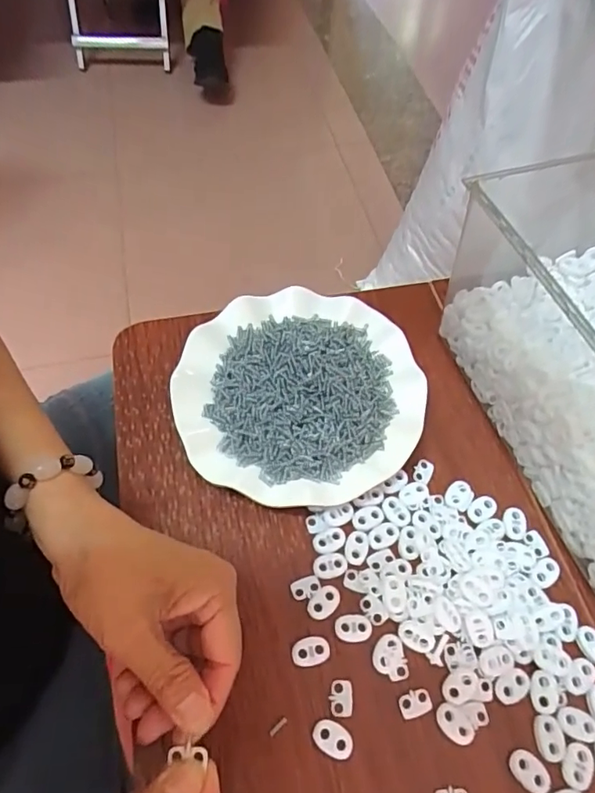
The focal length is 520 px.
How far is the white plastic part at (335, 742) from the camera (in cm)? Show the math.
Endpoints: (333, 720), (333, 758)
Actual size ~ 2.2 cm
Size in the image = 758 - 720 = 38 px
Depth = focal length * actual size / size in the image = 520 * 2.2 / 38 = 30.1 cm
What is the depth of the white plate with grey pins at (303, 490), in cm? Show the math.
Endpoints: (169, 397), (427, 397)
Actual size ~ 19.6 cm
Size in the image = 427 - 169 = 258 px
Depth = focal length * actual size / size in the image = 520 * 19.6 / 258 = 39.5 cm
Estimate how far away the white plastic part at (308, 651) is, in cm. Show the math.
Endpoints: (291, 651), (330, 651)
Actual size ~ 2.3 cm
Size in the image = 330 - 291 = 39 px
Depth = focal length * actual size / size in the image = 520 * 2.3 / 39 = 30.7 cm
